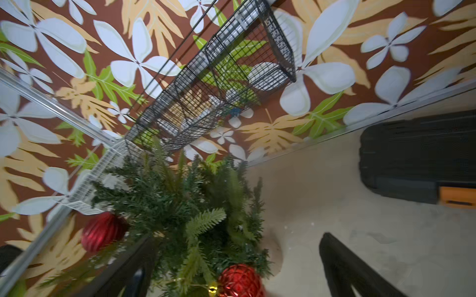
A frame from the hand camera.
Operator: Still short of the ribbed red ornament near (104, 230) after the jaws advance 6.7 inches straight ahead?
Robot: No
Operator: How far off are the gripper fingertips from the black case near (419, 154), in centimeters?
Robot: 36.9
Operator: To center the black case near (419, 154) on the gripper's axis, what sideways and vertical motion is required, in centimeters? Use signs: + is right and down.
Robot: (31.1, 4.9)
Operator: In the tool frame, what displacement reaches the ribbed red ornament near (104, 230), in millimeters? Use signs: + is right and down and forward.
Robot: (-195, 122, 104)
